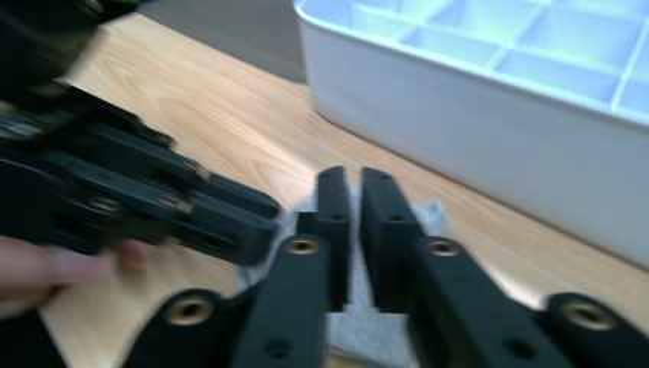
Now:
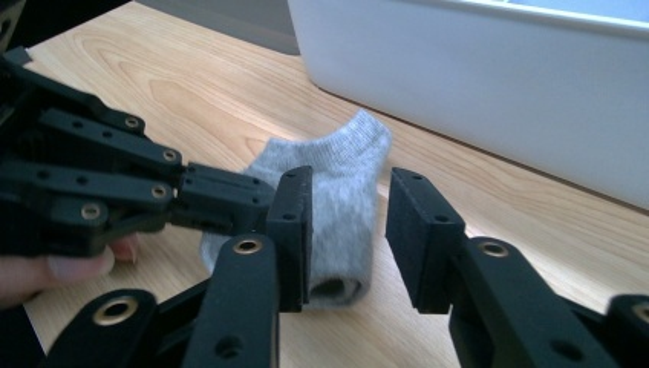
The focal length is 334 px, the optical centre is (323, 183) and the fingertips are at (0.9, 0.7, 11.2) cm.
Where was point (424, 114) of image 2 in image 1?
[422, 152]
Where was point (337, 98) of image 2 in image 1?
[340, 129]
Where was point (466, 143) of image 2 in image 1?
[456, 180]
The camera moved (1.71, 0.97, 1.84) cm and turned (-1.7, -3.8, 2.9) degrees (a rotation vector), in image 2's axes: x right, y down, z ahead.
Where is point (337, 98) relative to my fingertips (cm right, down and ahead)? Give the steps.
In image 1: (340, 129)
Lens distortion: small
With the camera's turn undone = (340, 129) rotated by (1.7, 3.8, -2.9) degrees = (359, 117)
Shift in x = 359 - 337 = 22 px
Pixels from centre = 359 - 323 = 36 px
Depth = (focal length * move right - pixels from centre * move ahead) / shift = (334 * 1.71 - 36 * 1.84) / 22 = (571.14 - 66.24) / 22 = 504.9 / 22 = 22.9 cm
Right of the camera = (x - centre x) * depth / focal length = (337 - 323) * 22.9 / 334 = 1.0 cm
Down from the camera = (y - centre y) * depth / focal length = (98 - 183) * 22.9 / 334 = -5.8 cm
From the fingertips = (right, down, depth) - fingertips = (1.0, -5.8, 22.9) - (0.9, 0.7, 11.2) = (0.1, -6.5, 11.7) cm
Between the fingers? no
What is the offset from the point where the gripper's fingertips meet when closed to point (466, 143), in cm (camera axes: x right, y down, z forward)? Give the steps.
In image 1: (456, 180)
Lens distortion: small
With the camera's turn undone = (456, 180) rotated by (1.7, 3.8, -2.9) degrees = (482, 162)
Shift in y = 162 - 143 = 19 px
Pixels from centre = 162 - 183 = -21 px
Depth = (focal length * move down - pixels from centre * move ahead) / shift = (334 * 0.97 - (-21) * 1.84) / 19 = (323.98 - (-38.64)) / 19 = 362.62 / 19 = 19.1 cm
Right of the camera = (x - centre x) * depth / focal length = (466 - 323) * 19.1 / 334 = 8.2 cm
Down from the camera = (y - centre y) * depth / focal length = (143 - 183) * 19.1 / 334 = -2.3 cm
From the fingertips = (right, down, depth) - fingertips = (8.2, -2.3, 19.1) - (0.9, 0.7, 11.2) = (7.3, -3.0, 7.9) cm
Between the fingers? no
